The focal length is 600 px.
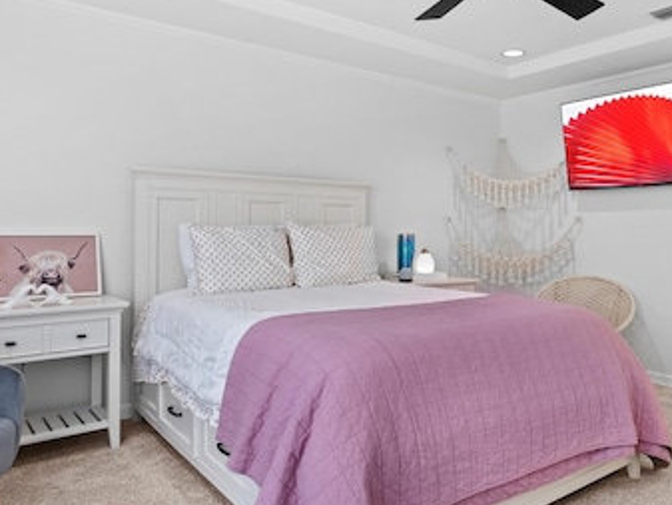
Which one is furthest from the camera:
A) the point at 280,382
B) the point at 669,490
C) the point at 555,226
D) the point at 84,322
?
the point at 555,226

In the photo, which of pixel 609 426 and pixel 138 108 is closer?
pixel 609 426

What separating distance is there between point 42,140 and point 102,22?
0.75m

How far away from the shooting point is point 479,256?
5.12 m

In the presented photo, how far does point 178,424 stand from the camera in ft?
9.90

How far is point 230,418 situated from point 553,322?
1361 millimetres

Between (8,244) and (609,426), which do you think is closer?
(609,426)

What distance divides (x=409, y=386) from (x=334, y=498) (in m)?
0.42

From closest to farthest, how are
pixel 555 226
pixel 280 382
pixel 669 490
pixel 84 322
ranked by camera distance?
pixel 280 382 < pixel 669 490 < pixel 84 322 < pixel 555 226

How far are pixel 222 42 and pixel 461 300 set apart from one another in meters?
2.28

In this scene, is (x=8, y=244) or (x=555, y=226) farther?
(x=555, y=226)

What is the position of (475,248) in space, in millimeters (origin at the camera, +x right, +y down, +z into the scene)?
(1243, -39, 5180)

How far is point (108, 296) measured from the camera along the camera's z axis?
3.49 meters

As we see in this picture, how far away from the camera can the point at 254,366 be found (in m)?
2.23

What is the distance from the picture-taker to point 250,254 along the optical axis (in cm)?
350

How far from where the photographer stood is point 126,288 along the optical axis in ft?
11.9

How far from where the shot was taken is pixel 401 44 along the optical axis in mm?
3974

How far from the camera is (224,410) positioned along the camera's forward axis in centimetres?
232

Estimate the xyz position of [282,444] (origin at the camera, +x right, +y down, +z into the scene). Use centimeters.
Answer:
(-16, 60, 195)

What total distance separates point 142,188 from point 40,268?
0.68m

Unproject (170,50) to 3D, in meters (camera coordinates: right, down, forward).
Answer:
(-0.99, -1.23, 3.70)

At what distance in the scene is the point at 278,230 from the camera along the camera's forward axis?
12.3ft

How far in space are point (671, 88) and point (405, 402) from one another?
3258mm
